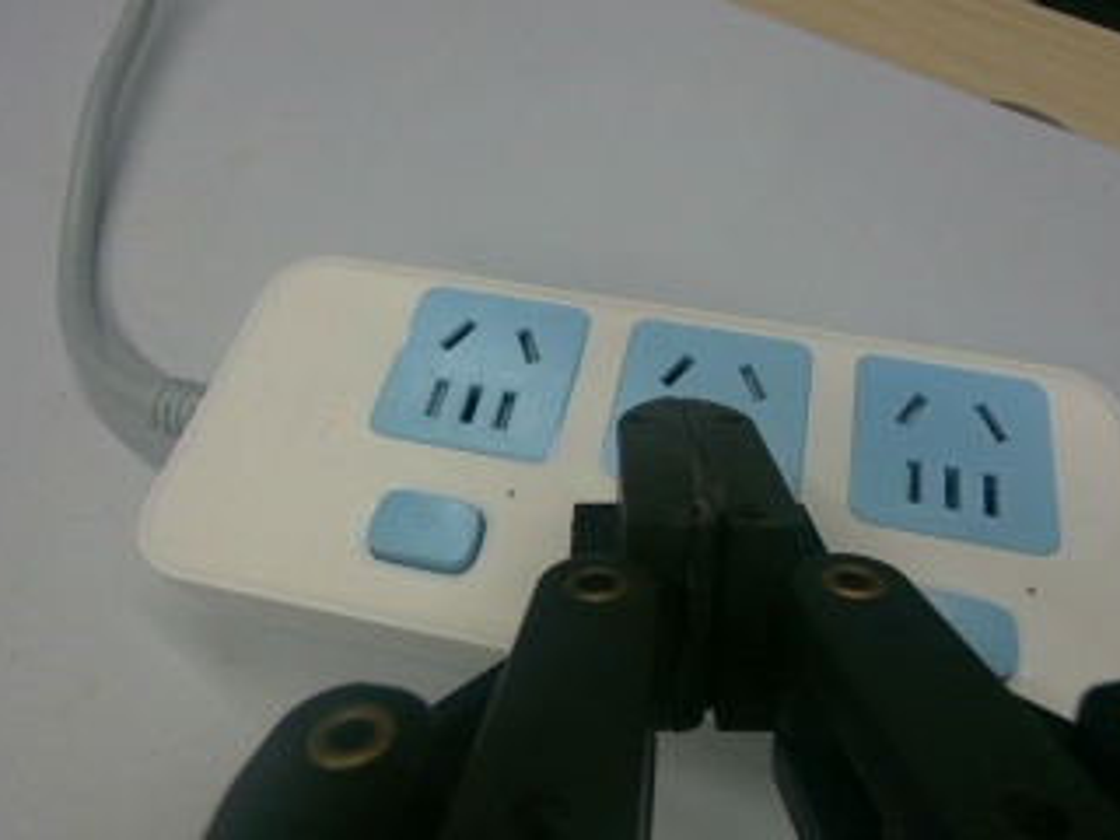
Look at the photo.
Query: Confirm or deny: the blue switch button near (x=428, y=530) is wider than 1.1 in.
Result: no
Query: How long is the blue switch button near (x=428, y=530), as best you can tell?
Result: about 0.7 in
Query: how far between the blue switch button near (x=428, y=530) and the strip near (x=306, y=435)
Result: about 1.2 in
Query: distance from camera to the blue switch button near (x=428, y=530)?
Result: about 4.8 in
